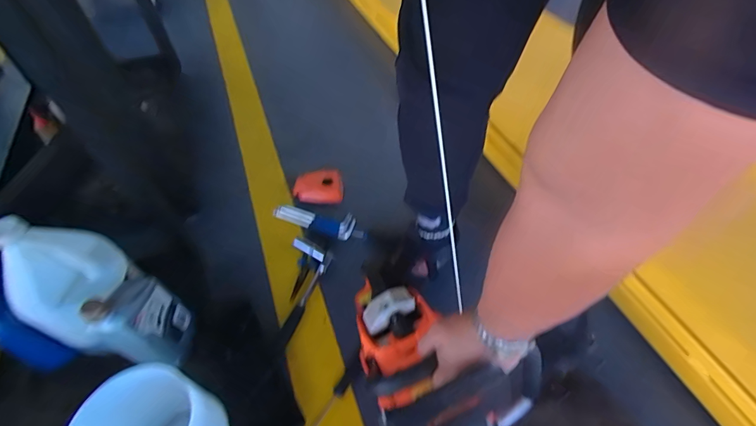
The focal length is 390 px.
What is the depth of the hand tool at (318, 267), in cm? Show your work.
Opposite edges: (327, 251), (276, 350)
True span across the view ≈ 23.7 cm
Apparent span = √((327 - 276)² + (350 - 251)²) = 111 px
Distance = focal length × true span / apparent span = 390 × 23.7 / 111 = 83.3 cm
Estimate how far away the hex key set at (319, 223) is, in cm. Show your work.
Opposite edges: (278, 218), (362, 231)
True span across the view ≈ 21.5 cm
Apparent span = √((362 - 278)² + (231 - 218)²) = 85 px
Distance = focal length × true span / apparent span = 390 × 21.5 / 85 = 98.6 cm
